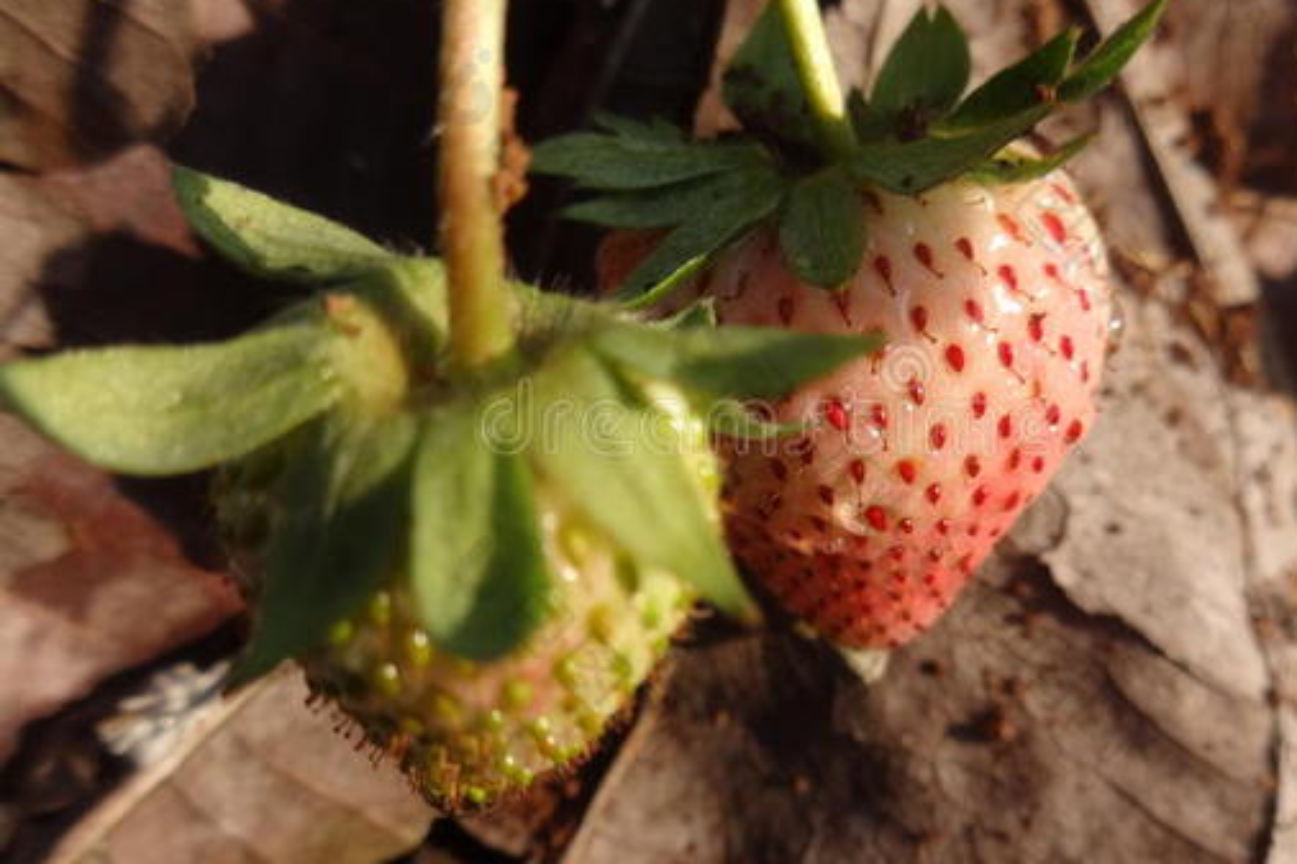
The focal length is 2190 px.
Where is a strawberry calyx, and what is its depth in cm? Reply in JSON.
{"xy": [808, 170], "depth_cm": 12.3}
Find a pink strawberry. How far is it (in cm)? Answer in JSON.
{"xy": [893, 275], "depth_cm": 11.9}
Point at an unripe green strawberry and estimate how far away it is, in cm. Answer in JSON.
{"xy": [513, 688], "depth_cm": 10.4}
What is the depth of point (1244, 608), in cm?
14.0
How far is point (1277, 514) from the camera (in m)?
0.144
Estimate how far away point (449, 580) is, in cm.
9.7
